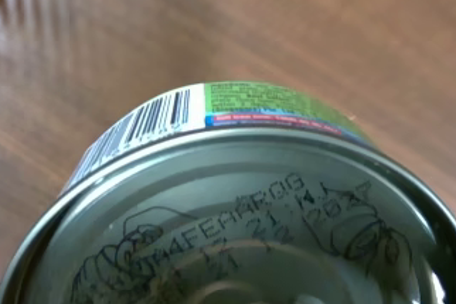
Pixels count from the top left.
<question>How far from the tips of my gripper is the barcoded tin at pixel [240, 246]? Report lengths in inches.</question>
<answer>About 1.0 inches.</answer>
